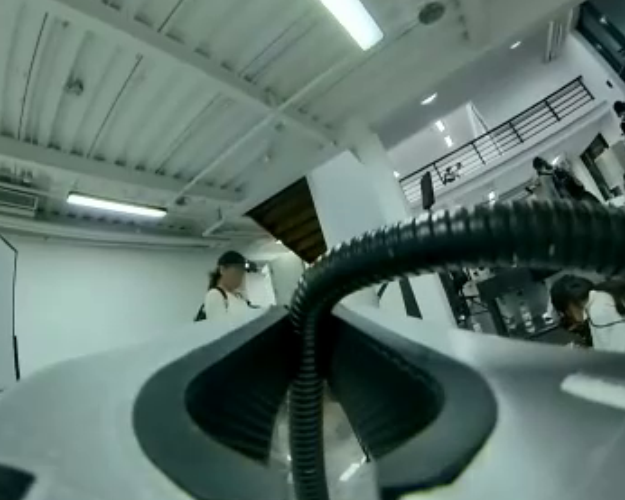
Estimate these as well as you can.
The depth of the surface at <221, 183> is 3.60m.
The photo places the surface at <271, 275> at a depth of 5.85m.
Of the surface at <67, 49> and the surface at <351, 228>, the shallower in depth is the surface at <67, 49>.
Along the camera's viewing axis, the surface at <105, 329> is 3.30m out.
